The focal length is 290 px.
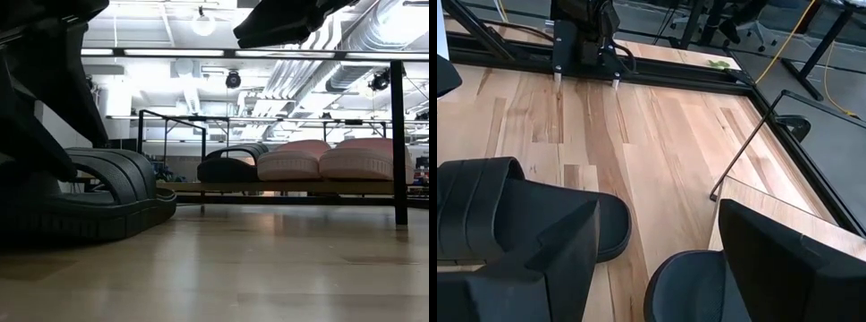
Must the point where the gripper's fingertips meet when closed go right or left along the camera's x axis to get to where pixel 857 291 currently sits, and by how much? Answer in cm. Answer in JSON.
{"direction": "right", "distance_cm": 3.0}

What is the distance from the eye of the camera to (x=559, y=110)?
1.529 feet

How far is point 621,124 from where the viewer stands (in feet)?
1.59

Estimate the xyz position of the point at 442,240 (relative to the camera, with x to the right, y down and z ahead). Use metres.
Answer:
(-0.184, 0.069, 0.241)

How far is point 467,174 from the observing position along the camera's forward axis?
270 millimetres

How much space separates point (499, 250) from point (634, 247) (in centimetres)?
14.4

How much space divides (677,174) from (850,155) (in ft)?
8.87

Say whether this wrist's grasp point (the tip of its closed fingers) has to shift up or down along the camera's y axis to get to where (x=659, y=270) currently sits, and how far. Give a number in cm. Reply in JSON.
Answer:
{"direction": "down", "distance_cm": 7.5}

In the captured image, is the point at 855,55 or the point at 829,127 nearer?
the point at 829,127

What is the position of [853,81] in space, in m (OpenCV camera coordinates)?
(2.617, -1.042, 3.879)

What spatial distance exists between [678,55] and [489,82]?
0.45 metres

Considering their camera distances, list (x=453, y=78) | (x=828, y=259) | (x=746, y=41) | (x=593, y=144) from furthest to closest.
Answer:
(x=746, y=41)
(x=593, y=144)
(x=453, y=78)
(x=828, y=259)

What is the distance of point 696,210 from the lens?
1.317ft

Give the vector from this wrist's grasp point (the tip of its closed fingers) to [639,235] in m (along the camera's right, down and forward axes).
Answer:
(-0.019, 0.071, 0.239)

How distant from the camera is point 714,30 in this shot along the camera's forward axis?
11.111 feet

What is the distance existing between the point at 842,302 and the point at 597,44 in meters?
0.53

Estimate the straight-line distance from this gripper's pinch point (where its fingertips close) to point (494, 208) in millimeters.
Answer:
205

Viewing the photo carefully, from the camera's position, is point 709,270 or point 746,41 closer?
point 709,270

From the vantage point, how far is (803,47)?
433.0 centimetres

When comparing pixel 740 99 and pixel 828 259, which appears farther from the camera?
pixel 740 99

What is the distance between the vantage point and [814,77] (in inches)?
143.31

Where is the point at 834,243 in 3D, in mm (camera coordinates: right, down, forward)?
(228, 102, 370)

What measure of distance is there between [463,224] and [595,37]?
0.38 meters

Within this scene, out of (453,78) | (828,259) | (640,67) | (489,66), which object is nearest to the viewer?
(828,259)

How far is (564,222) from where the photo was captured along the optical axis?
0.272 feet

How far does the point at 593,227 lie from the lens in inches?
3.61

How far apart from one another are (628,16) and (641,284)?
3631mm
